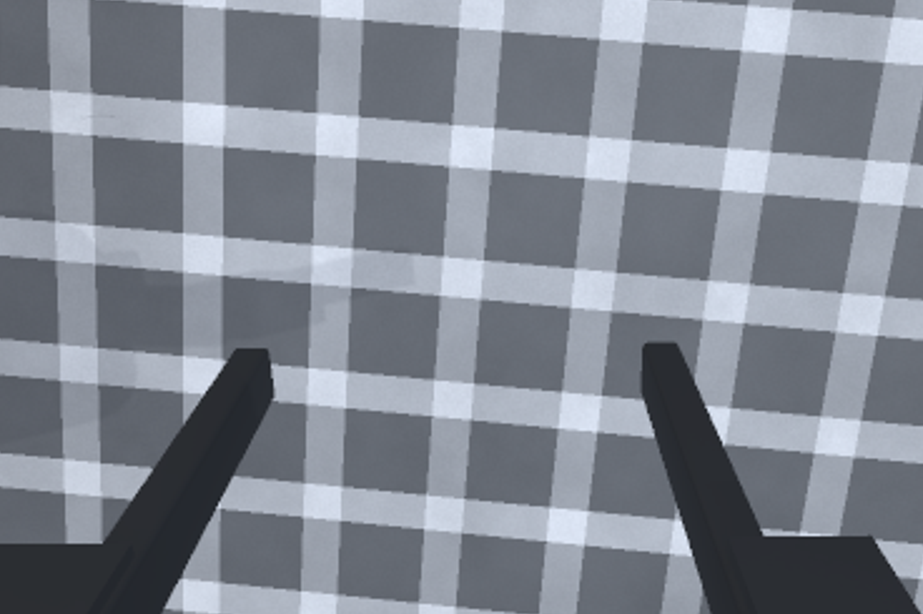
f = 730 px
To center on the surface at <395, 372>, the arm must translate left.
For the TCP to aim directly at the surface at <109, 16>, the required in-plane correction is 10.0 centimetres to the left and 5.6 centimetres up.
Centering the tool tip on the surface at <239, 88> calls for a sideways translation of 6.5 centimetres to the left.
